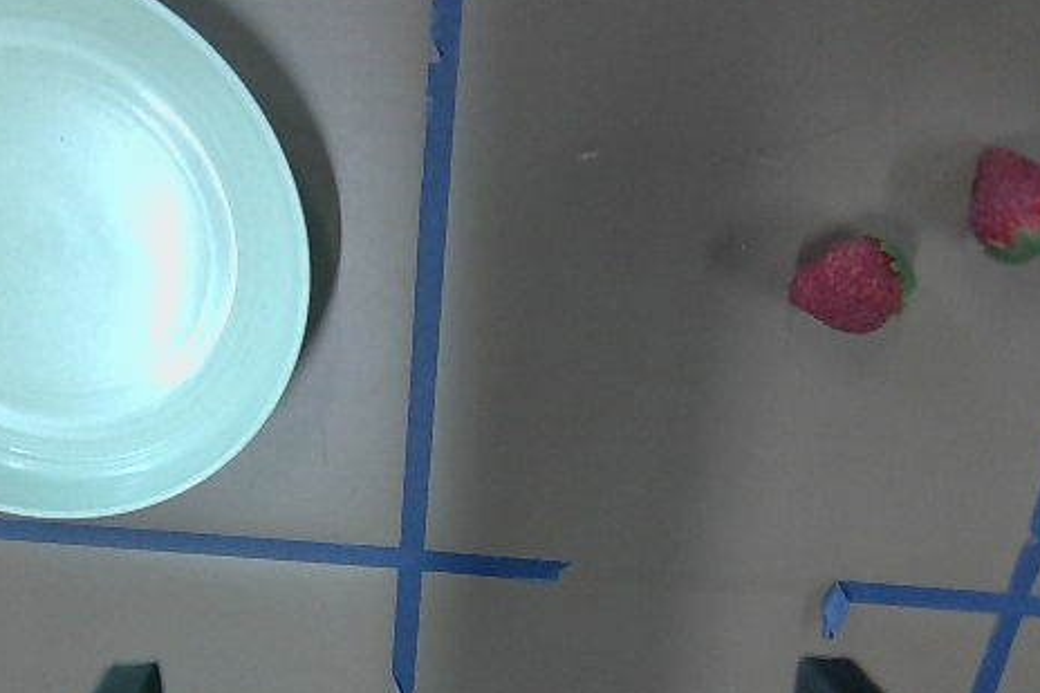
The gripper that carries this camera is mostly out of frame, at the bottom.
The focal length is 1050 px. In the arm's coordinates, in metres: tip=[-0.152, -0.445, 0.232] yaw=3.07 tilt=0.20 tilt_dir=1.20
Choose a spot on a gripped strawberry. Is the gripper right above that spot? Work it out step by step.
Gripped strawberry: pixel (859, 283)
Spot straight below the gripper: (483, 288)
Offset right in the picture ≈ 0.120 m
Offset up in the picture ≈ 0.009 m
Picture right, in the arm's axes = (cos(yaw), sin(yaw)) = (cos(3.07), sin(3.07)) = (-0.997, 0.072)
Picture up, in the arm's axes = (-sin(yaw), cos(yaw)) = (-0.072, -0.997)
Move = offset right · picture right + offset up · picture up = 0.120 · (-0.997, 0.072) + 0.009 · (-0.072, -0.997) = (-0.120, 0.000) m
Target = tip + move = (-0.152, -0.445) + (-0.120, 0.000) = (-0.272, -0.445) m
Length of the move = √((-0.120)² + 0.000²) = 0.120 m
Lined up (within 0.02 m)? 0.120 ≥ 0.02, so no
